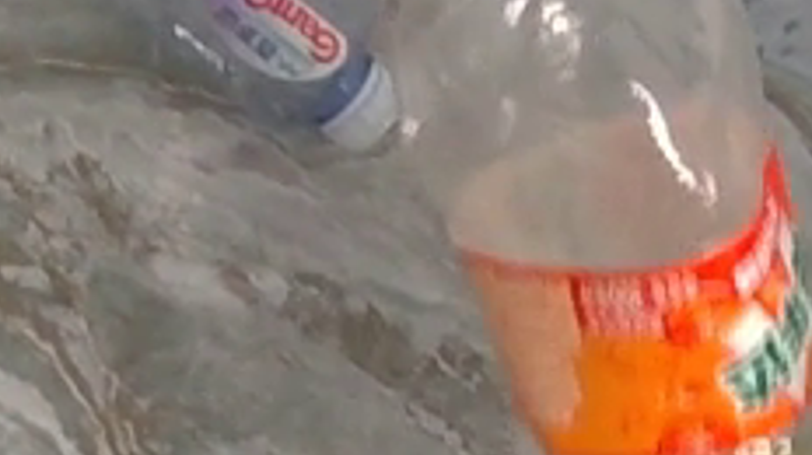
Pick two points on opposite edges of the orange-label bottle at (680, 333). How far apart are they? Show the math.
True size ≈ 5.3 cm
Endpoints: (513, 393), (804, 290)
Size in the image = √((804 - 513)² + (393 - 290)²) = 309 px
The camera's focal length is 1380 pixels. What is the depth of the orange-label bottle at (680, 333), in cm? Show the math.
Depth = focal length × true size / size in the image = 1380 × 5.3 / 309 = 23.7 cm
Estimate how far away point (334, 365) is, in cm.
48.3
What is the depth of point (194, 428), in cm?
43.3
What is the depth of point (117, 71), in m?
0.469
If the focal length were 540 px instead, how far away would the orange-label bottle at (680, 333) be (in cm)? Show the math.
Depth = focal length × true size / size in the image = 540 × 5.3 / 309 = 9.3 cm
